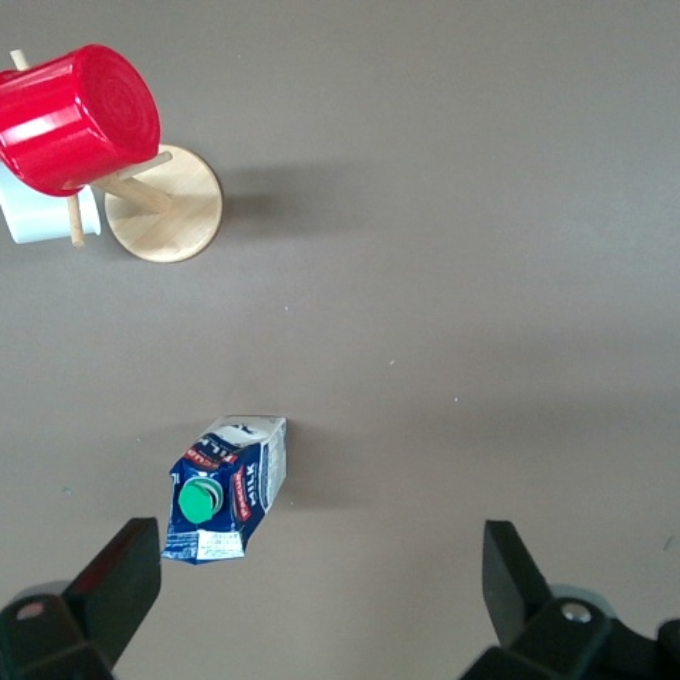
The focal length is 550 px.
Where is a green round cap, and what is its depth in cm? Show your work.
Location: (196, 502)
Edge pixels: (184, 514), (215, 483)
Size in the image = sqrt((215 - 184)^2 + (514 - 483)^2) = 44 px
Actual size ≈ 3.3 cm
Depth = focal length * actual size / size in the image = 550 * 3.3 / 44 = 41.2 cm
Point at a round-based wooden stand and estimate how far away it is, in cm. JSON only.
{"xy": [163, 206], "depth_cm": 57.7}
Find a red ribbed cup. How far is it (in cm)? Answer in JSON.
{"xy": [71, 116], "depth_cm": 29.6}
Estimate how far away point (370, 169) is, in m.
0.594
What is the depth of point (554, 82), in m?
0.582
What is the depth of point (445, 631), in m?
0.648
